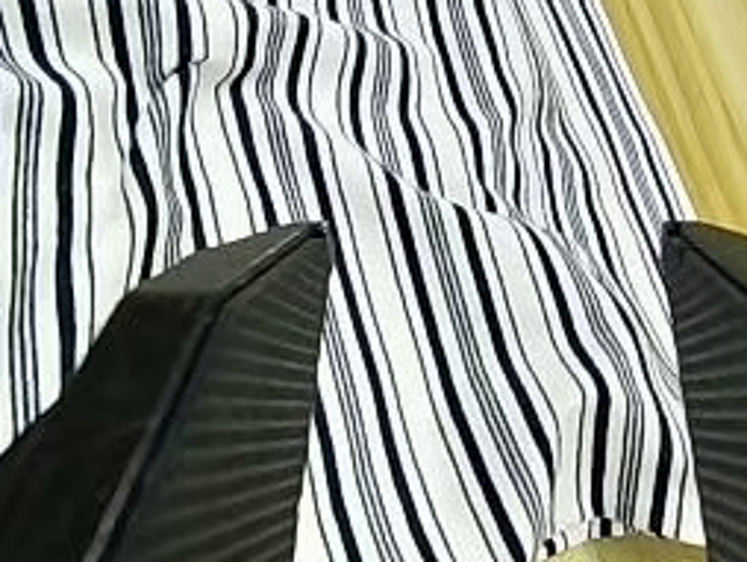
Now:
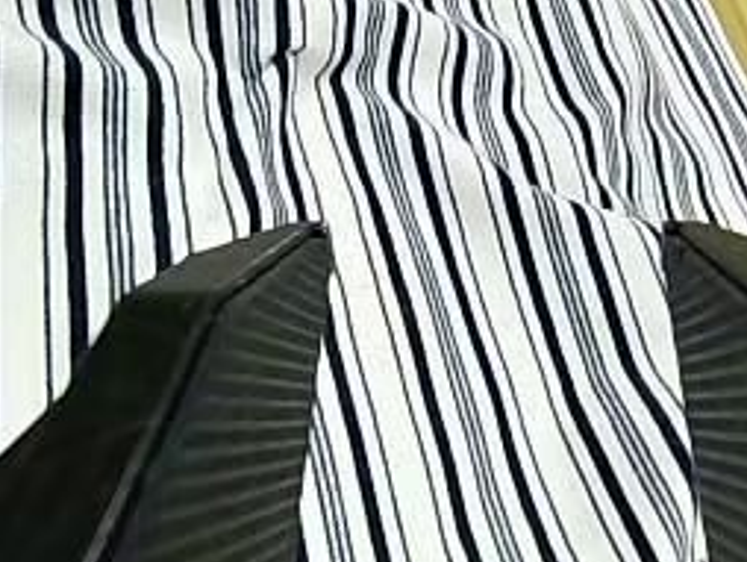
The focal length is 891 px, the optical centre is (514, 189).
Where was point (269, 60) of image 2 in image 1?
[171, 71]
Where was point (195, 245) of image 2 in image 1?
[96, 244]
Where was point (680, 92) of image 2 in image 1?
[575, 104]
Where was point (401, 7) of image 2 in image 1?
[303, 19]
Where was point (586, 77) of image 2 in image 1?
[481, 89]
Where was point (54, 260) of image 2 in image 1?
out of view
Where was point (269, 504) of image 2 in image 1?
on the gripper
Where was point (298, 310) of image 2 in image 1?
on the gripper
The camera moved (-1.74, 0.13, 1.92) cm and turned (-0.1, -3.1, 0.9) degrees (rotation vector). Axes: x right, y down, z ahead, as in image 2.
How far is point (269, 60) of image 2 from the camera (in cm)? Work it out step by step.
In image 1: (171, 71)
Lens distortion: small
Corrected for the turn = (171, 71) rotated by (0.1, 3.1, -0.9) degrees = (223, 77)
Parallax in x = 223 - 269 = -46 px
Pixels from centre = 223 - 514 = -291 px
Depth = (focal length × move right - pixels from centre × move ahead) / parallax = (891 × (-1.74) - (-291) × 1.92) / (-46) = (-1550.34 - (-558.72)) / (-46) = -991.62 / (-46) = 21.6 cm
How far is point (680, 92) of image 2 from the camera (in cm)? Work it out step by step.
In image 1: (575, 104)
Lens distortion: small
Corrected for the turn = (575, 104) rotated by (0.1, 3.1, -0.9) degrees = (622, 101)
Parallax in x = 622 - 680 = -58 px
Pixels from centre = 622 - 514 = 108 px
Depth = (focal length × move right - pixels from centre × move ahead) / parallax = (891 × (-1.74) - 108 × 1.92) / (-58) = (-1550.34 - 207.36) / (-58) = -1757.7 / (-58) = 30.3 cm
